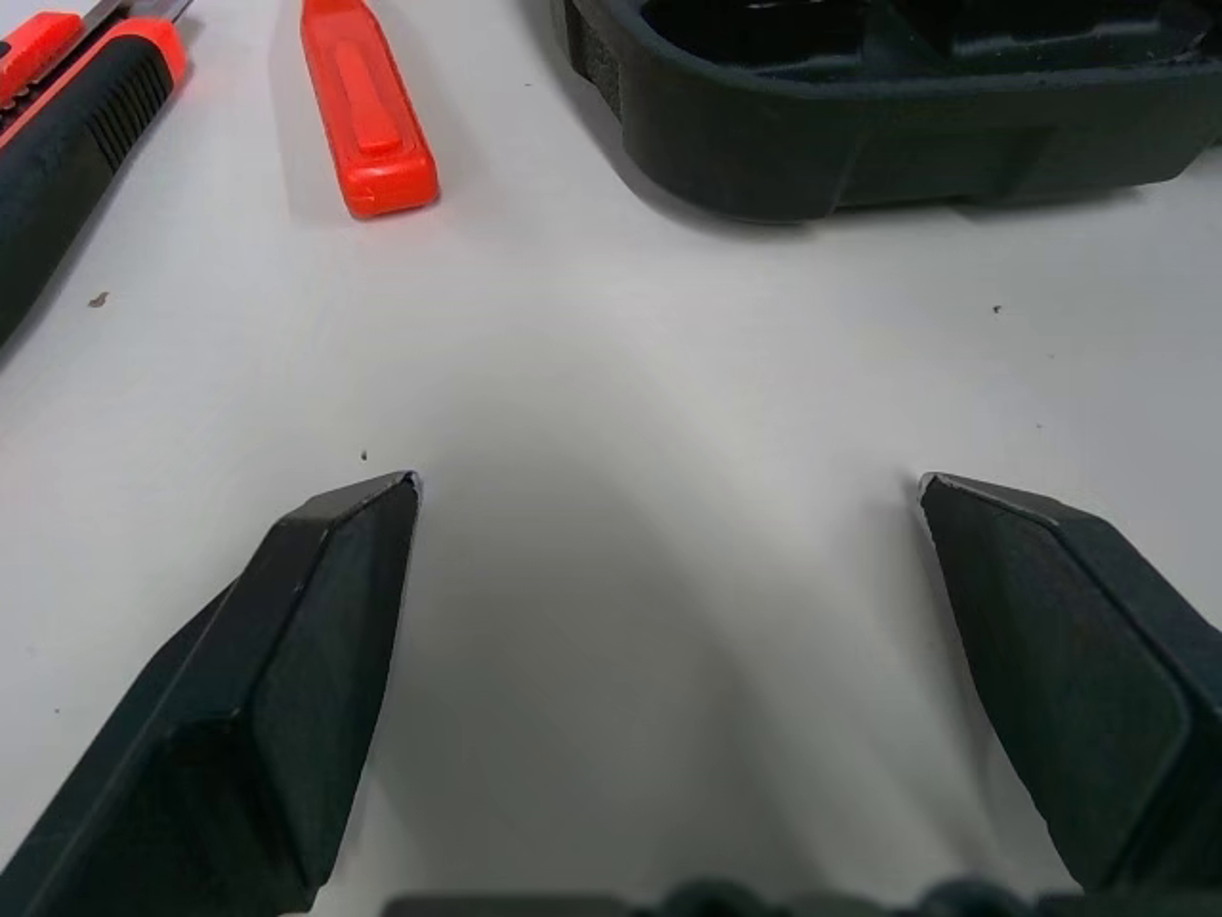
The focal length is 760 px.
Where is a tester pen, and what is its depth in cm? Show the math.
Position in the image: (367, 115)
Edges: (321, 115), (408, 92)
Span in pixels = √((408 − 321)² + (115 − 92)²) = 90 px
Actual span ≈ 1.7 cm
Distance = focal length × actual span / span in pixels = 760 × 1.7 / 90 = 14.4 cm
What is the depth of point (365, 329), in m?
0.122
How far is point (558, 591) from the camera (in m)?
0.097
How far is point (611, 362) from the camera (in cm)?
11.8
